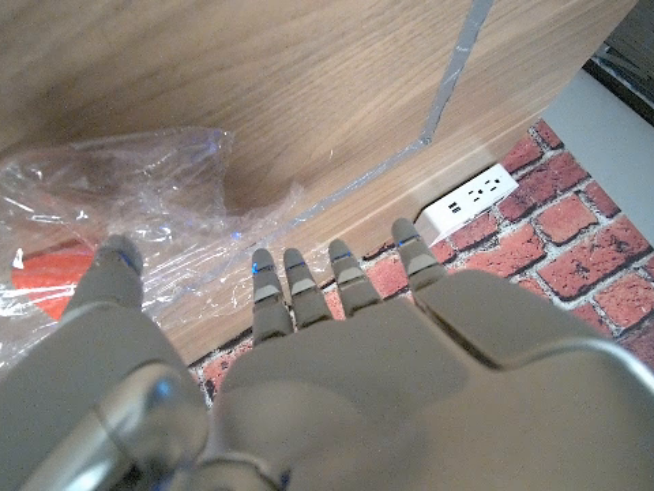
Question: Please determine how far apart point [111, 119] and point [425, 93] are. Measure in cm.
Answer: approx. 20.0 centimeters

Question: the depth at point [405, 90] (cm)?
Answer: approx. 20.9 centimeters

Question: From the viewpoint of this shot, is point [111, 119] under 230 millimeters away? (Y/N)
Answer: Y

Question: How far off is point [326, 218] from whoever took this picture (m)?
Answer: approx. 0.309 meters

